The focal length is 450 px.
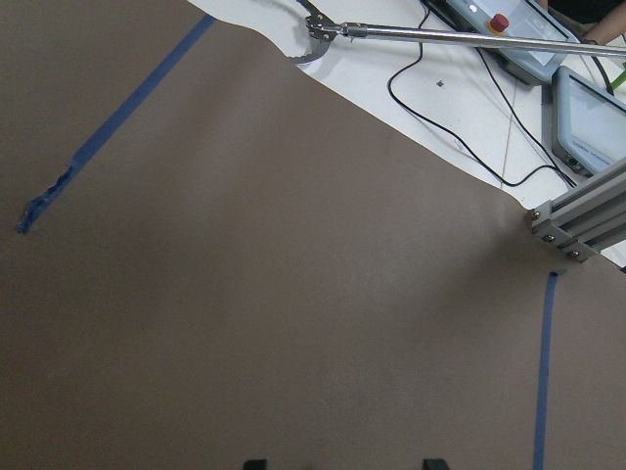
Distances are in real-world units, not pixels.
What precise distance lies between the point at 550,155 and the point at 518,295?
41.4cm

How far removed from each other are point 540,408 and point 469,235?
15.6 cm

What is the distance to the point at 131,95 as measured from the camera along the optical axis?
1.132 ft

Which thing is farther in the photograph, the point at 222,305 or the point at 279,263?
the point at 279,263

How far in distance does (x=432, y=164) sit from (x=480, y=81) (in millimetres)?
384

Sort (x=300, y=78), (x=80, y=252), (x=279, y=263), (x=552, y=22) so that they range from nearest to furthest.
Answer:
1. (x=80, y=252)
2. (x=279, y=263)
3. (x=300, y=78)
4. (x=552, y=22)

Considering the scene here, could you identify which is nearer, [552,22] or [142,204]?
[142,204]

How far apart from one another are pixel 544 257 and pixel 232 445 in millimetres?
345

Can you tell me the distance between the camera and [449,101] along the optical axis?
0.686 m

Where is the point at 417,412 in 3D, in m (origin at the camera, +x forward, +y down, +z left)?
(0.322, 0.124, -0.073)

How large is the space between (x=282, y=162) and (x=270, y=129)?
0.032m

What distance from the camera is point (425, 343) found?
13.83 inches

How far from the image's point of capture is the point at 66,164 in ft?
0.990

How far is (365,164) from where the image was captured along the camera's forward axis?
41.1 centimetres

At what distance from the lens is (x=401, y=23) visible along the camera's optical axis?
0.733 m

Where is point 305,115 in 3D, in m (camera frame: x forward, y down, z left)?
(0.408, -0.110, 0.007)

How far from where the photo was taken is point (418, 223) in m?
0.404

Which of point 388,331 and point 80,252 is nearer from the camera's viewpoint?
point 80,252

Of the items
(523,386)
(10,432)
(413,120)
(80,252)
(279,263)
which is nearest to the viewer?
(10,432)

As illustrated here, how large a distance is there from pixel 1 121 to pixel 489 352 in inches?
15.54

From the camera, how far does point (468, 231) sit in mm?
424

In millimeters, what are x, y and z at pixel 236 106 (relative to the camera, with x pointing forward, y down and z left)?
(381, -110, 65)

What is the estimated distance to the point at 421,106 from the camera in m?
0.652
